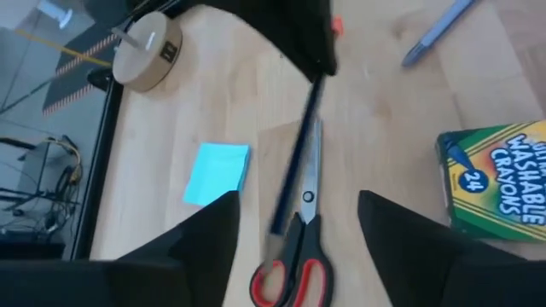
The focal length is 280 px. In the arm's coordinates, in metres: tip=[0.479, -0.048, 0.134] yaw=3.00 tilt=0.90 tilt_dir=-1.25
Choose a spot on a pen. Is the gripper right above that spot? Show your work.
Pen: pixel (444, 20)
Going straight down, the gripper lands at: (372, 242)
Error right in the picture ~ 0.091 m
Error up in the picture ~ 0.180 m
Picture right, in the arm's axes = (cos(yaw), sin(yaw)) = (cos(3.00), sin(3.00)) = (-0.990, 0.141)
Picture up, in the arm's axes = (-sin(yaw), cos(yaw)) = (-0.141, -0.990)
Move = error right * picture right + error up * picture up = 0.091 * (-0.990, 0.141) + 0.180 * (-0.141, -0.990) = (-0.115, -0.165) m
Goal = tip + move = (0.479, -0.048) + (-0.115, -0.165) = (0.364, -0.213) m
Distance to move = sqrt((-0.115)**2 + (-0.165)**2) = 0.201 m
Lined up (within 0.02 m)? 0.201 >= 0.02, so no
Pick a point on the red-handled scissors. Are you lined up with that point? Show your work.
Red-handled scissors: pixel (302, 256)
Going straight down, the gripper lands at: (372, 242)
Error right in the picture ~ -0.058 m
Error up in the picture ~ -0.008 m
Picture right, in the arm's axes = (cos(yaw), sin(yaw)) = (cos(3.00), sin(3.00)) = (-0.990, 0.141)
Picture up, in the arm's axes = (-sin(yaw), cos(yaw)) = (-0.141, -0.990)
Move = error right * picture right + error up * picture up = -0.058 * (-0.990, 0.141) + (-0.008) * (-0.141, -0.990) = (0.059, 0.000) m
Goal = tip + move = (0.479, -0.048) + (0.059, 0.000) = (0.538, -0.048) m
Distance to move = sqrt(0.059**2 + 0.000**2) = 0.059 m
Lined up (within 0.02 m)? 0.059 >= 0.02, so no
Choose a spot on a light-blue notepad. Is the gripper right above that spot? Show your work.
Light-blue notepad: pixel (220, 165)
Going straight down, the gripper lands at: (372, 242)
Error right in the picture ~ -0.155 m
Error up in the picture ~ 0.093 m
Picture right, in the arm's axes = (cos(yaw), sin(yaw)) = (cos(3.00), sin(3.00)) = (-0.990, 0.141)
Picture up, in the arm's axes = (-sin(yaw), cos(yaw)) = (-0.141, -0.990)
Move = error right * picture right + error up * picture up = -0.155 * (-0.990, 0.141) + 0.093 * (-0.141, -0.990) = (0.140, -0.114) m
Goal = tip + move = (0.479, -0.048) + (0.140, -0.114) = (0.619, -0.162) m
Distance to move = sqrt(0.140**2 + (-0.114)**2) = 0.181 m
Lined up (within 0.02 m)? 0.181 >= 0.02, so no
